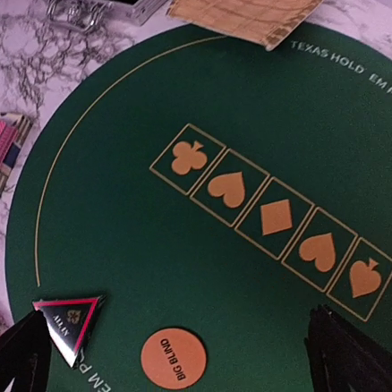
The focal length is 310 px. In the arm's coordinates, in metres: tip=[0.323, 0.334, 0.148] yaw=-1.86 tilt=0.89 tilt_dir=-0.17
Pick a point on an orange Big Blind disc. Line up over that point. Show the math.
Orange Big Blind disc: pixel (172, 359)
Going straight down, the gripper lands at: (205, 318)
Gap right in the picture ≈ -0.025 m
Gap up in the picture ≈ -0.032 m
Picture right, in the arm's axes = (cos(yaw), sin(yaw)) = (cos(-1.86), sin(-1.86)) = (-0.285, -0.958)
Picture up, in the arm's axes = (-sin(yaw), cos(yaw)) = (0.958, -0.285)
Move = gap right × picture right + gap up × picture up = -0.025 × (-0.285, -0.958) + (-0.032) × (0.958, -0.285) = (-0.024, 0.033) m
Goal = tip + move = (0.323, 0.334) + (-0.024, 0.033) = (0.299, 0.367) m
Length of the move = √((-0.024)² + 0.033²) = 0.041 m
Already lined up (within 0.02 m)? 0.041 ≥ 0.02, so no
